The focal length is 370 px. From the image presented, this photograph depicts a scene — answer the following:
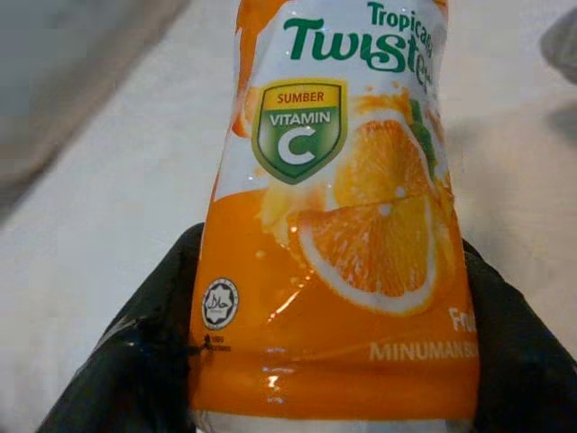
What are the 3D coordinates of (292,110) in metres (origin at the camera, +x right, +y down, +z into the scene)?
(0.001, -0.020, 0.071)

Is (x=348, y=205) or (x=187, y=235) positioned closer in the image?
(x=348, y=205)

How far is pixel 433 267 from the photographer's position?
0.063 meters

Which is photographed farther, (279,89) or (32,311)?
(32,311)

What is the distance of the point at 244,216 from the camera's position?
0.065 m

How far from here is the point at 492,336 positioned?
6.1 centimetres

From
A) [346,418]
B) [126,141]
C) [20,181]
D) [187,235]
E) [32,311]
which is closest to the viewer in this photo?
[346,418]

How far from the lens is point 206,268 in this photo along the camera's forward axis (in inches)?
2.62

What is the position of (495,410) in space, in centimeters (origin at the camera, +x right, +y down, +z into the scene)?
(3.4, 3.2, 5.9)

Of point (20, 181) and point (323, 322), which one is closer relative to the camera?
point (323, 322)

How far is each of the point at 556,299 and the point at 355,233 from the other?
13.4 cm

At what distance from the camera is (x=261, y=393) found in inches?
2.21

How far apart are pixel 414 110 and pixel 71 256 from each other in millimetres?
356

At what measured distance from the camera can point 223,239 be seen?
0.066m

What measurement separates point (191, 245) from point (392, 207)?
4.3cm

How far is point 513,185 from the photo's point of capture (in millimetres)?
183

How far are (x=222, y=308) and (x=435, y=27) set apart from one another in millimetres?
78

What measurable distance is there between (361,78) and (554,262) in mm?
139

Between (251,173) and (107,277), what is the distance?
0.273m

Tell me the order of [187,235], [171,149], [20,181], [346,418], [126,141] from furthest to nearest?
1. [20,181]
2. [126,141]
3. [171,149]
4. [187,235]
5. [346,418]

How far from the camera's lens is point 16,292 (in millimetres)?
349

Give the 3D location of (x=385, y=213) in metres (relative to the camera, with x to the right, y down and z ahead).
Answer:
(0.017, 0.000, 0.062)

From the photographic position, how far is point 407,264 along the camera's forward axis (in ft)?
0.202
